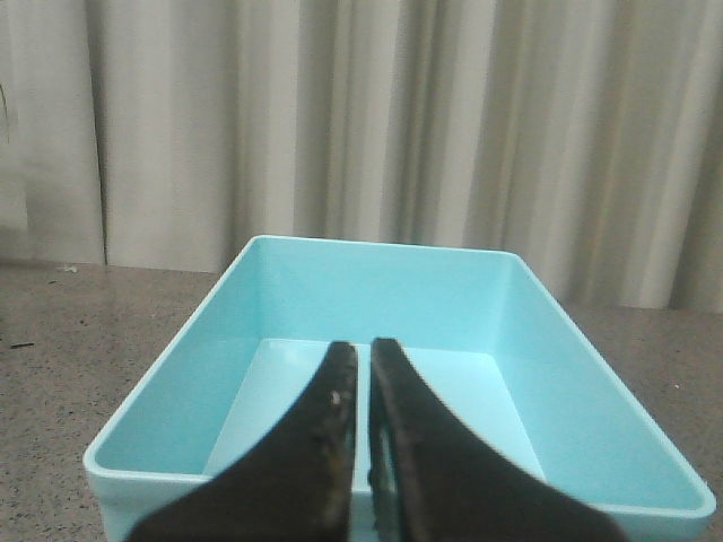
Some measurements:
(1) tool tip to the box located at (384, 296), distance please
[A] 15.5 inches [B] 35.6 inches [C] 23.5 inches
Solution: A
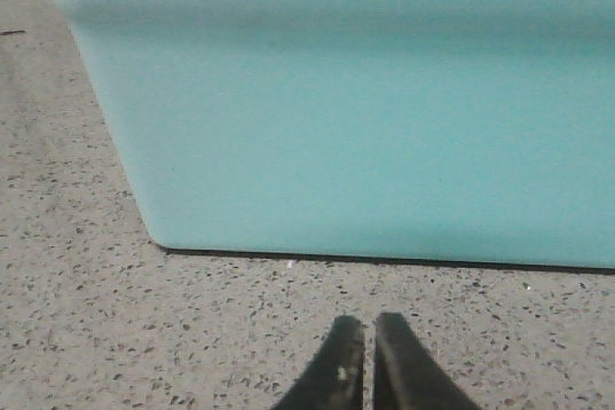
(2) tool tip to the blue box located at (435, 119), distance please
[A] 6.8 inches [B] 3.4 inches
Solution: B
